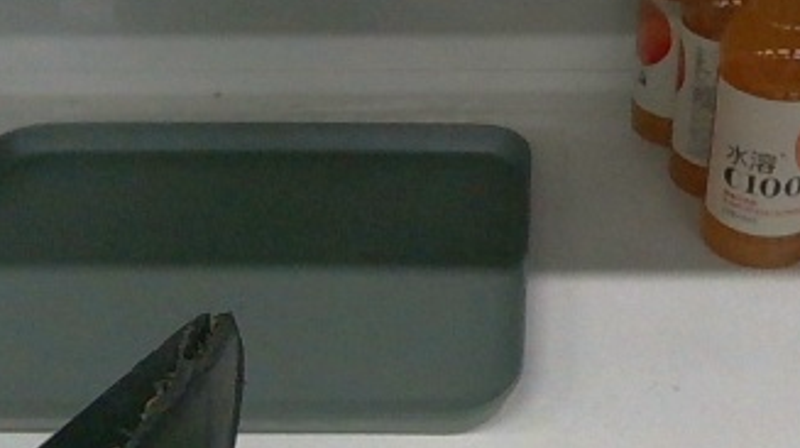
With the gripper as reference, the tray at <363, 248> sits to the left.
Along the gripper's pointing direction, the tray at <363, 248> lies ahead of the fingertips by 34.8 centimeters.
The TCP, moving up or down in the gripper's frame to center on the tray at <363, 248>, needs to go 25.8 centimeters down.
